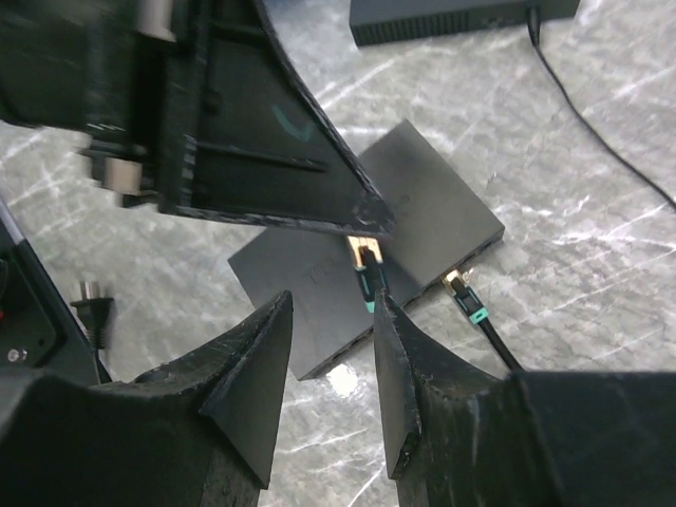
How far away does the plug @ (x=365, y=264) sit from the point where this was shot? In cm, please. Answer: 17.2 cm from the camera.
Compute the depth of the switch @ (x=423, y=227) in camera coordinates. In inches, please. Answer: 10.2 in, roughly.
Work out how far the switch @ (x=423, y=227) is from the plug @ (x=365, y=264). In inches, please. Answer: I get 3.9 in.
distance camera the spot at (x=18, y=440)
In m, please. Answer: Around 0.033 m.
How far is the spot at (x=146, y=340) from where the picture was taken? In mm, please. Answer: Estimated at 327 mm.
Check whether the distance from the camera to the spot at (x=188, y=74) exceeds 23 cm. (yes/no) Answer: No.
